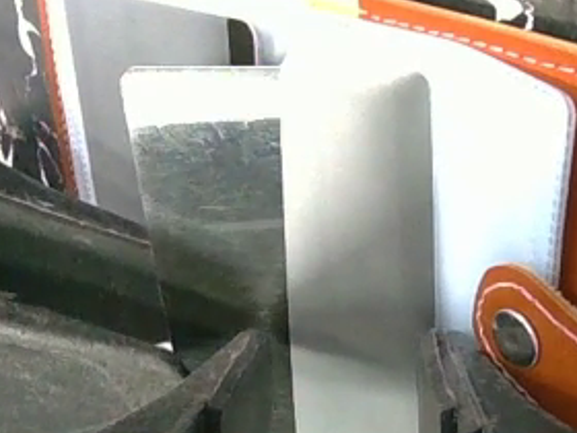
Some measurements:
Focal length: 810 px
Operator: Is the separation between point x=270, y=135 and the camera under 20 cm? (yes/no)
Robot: Yes
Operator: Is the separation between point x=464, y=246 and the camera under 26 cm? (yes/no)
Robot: Yes
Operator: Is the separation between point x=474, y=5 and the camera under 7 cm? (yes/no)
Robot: No
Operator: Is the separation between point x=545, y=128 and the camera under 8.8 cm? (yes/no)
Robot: No
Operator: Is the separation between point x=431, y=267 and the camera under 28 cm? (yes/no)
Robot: Yes
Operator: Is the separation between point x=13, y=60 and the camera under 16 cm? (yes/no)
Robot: No
